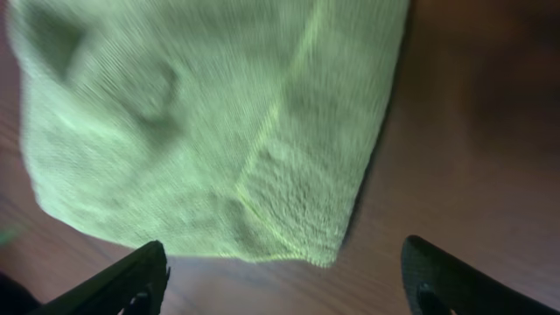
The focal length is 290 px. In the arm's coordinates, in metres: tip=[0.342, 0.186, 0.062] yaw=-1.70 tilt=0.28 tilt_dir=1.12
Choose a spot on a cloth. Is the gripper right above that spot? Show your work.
Cloth: pixel (210, 122)
Going straight down, the gripper lands at: (308, 183)
Gap right in the image ≈ -0.057 m
Gap up in the image ≈ 0.029 m
Image right, in the arm's axes = (cos(yaw), sin(yaw)) = (cos(-1.70), sin(-1.70)) = (-0.129, -0.992)
Image up, in the arm's axes = (-sin(yaw), cos(yaw)) = (0.992, -0.129)
Move = gap right × image right + gap up × image up = -0.057 × (-0.129, -0.992) + 0.029 × (0.992, -0.129) = (0.036, 0.053) m
Goal = tip + move = (0.342, 0.186) + (0.036, 0.053) = (0.378, 0.239) m
Length of the move = √(0.036² + 0.053²) = 0.064 m
Lined up (within 0.02 m)? 0.064 ≥ 0.02, so no
